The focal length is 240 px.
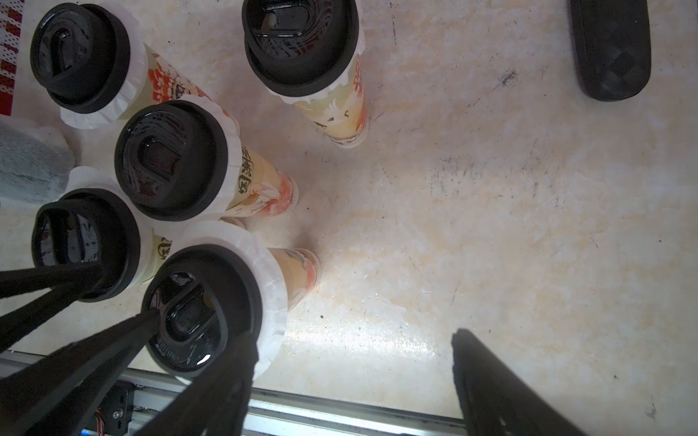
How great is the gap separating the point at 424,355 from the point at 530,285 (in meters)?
0.153

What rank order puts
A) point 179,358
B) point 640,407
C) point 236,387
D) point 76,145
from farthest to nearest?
point 76,145 → point 640,407 → point 179,358 → point 236,387

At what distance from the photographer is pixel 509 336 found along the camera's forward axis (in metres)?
0.297

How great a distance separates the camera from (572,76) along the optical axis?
0.998 feet

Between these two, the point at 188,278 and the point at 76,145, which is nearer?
the point at 188,278

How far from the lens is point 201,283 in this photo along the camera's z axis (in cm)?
16.2

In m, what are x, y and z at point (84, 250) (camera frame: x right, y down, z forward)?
(-0.209, 0.026, 0.191)

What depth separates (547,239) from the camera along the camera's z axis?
0.975 ft

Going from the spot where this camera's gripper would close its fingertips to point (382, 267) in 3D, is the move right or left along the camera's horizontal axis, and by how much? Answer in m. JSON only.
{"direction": "right", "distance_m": 0.042}

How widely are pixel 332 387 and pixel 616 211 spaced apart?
406mm

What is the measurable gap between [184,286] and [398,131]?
29.2 centimetres

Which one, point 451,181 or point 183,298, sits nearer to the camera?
point 183,298

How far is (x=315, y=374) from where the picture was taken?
0.338 m

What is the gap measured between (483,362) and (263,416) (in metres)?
0.385

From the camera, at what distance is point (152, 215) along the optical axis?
7.30 inches

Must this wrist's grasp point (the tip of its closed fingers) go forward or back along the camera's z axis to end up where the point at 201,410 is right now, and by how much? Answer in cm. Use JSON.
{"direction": "back", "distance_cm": 3.2}

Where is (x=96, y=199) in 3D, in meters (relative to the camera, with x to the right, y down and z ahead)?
(-0.208, -0.011, 0.199)

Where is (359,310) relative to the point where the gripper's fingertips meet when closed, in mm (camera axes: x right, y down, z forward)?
(11, 71, 237)

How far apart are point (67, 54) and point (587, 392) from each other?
2.001ft

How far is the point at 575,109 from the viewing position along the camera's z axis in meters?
0.301

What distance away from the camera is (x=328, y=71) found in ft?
0.584

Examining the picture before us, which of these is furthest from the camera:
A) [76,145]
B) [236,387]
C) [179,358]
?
[76,145]

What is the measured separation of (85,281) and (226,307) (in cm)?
8.7

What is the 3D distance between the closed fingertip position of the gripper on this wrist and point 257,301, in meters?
0.101

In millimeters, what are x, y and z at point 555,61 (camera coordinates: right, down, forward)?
(259, -181, 309)

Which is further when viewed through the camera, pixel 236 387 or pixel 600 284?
pixel 600 284

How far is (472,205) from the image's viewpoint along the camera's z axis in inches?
12.43
